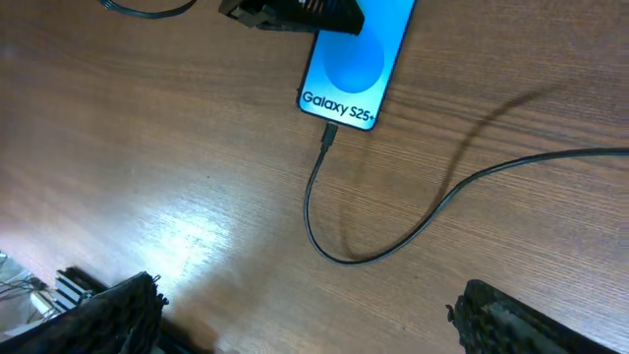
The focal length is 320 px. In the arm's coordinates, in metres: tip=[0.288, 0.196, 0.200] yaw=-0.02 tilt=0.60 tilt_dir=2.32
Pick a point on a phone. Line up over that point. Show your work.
Phone: pixel (352, 60)
Where the gripper would land: (414, 213)
Gap right in the picture ≈ -0.050 m
Gap up in the picture ≈ 0.136 m
Picture right, in the arm's axes = (cos(yaw), sin(yaw)) = (cos(-0.02), sin(-0.02)) = (1.000, -0.020)
Picture up, in the arm's axes = (-sin(yaw), cos(yaw)) = (0.020, 1.000)
Move = gap right × picture right + gap up × picture up = -0.050 × (1.000, -0.020) + 0.136 × (0.020, 1.000) = (-0.047, 0.137) m
Target = tip + move = (0.288, 0.196) + (-0.047, 0.137) = (0.241, 0.333) m
Length of the move = √((-0.047)² + 0.137²) = 0.145 m
Lined up already (within 0.02 m)? 0.145 ≥ 0.02, so no
